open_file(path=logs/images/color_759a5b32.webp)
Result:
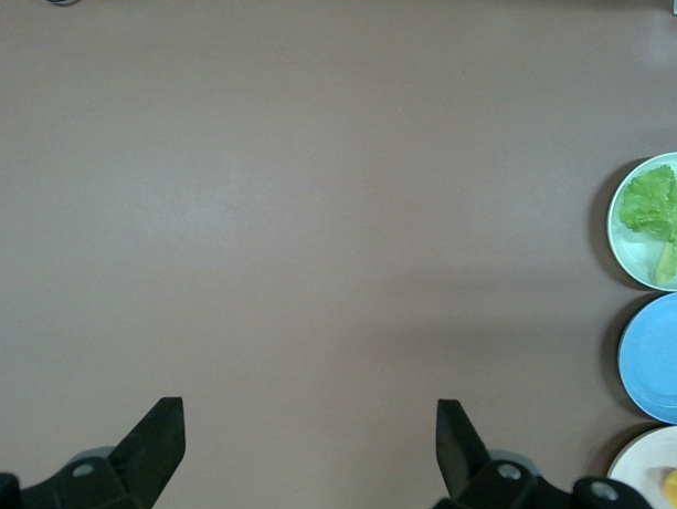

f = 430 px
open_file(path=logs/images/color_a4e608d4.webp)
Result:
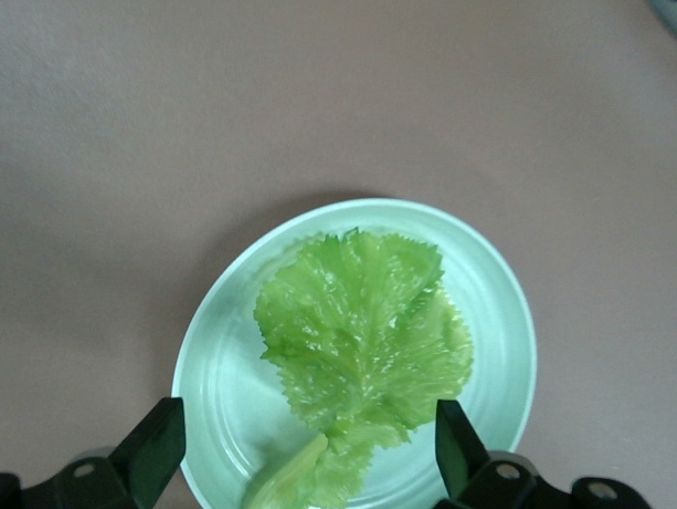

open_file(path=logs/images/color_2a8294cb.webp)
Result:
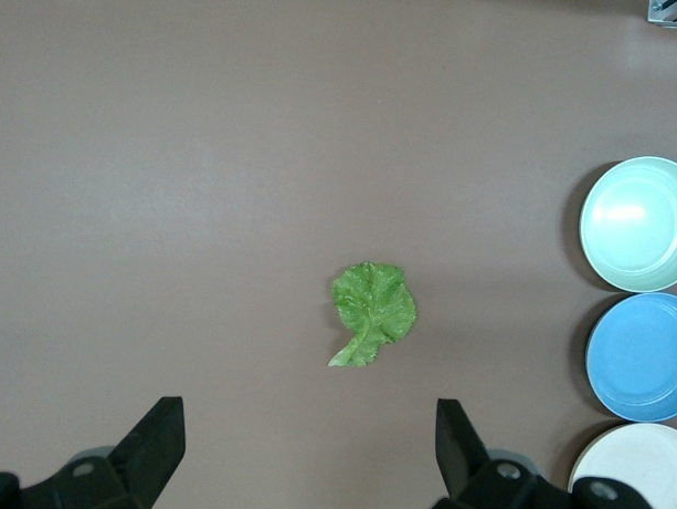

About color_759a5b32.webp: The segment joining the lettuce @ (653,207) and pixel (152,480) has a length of 718 millimetres.
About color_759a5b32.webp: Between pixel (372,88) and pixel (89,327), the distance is 557 millimetres.
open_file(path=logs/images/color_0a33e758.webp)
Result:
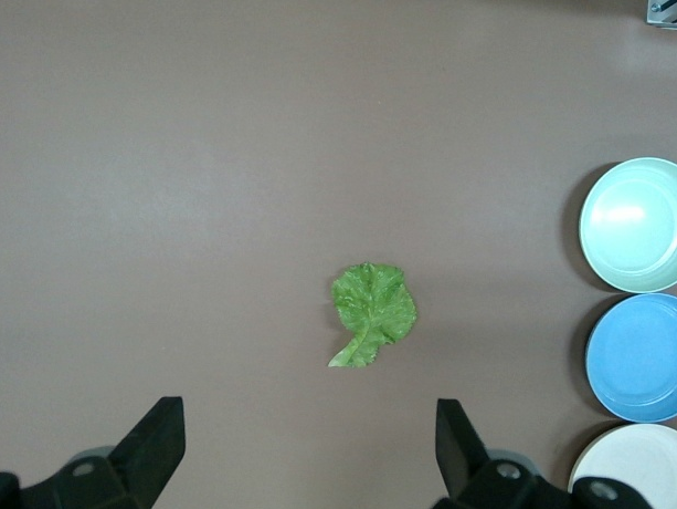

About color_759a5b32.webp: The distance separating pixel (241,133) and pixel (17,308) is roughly 434 millimetres.
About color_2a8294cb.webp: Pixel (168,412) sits 137 millimetres from the camera.
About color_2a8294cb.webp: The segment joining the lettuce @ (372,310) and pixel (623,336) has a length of 389 millimetres.
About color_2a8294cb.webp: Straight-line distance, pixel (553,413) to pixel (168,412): 674 millimetres.
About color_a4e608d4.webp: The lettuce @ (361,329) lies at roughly 217 millimetres from the camera.
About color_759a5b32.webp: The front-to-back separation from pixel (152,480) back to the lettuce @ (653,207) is 487 millimetres.
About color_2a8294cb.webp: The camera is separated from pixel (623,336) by 647 millimetres.
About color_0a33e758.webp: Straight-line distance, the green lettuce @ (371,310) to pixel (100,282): 390 millimetres.
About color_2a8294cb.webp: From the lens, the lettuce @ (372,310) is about 616 millimetres away.
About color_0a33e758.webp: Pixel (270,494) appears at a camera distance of 636 millimetres.
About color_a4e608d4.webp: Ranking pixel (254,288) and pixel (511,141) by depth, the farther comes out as pixel (511,141).
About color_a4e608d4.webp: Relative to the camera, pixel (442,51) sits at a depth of 237 millimetres.
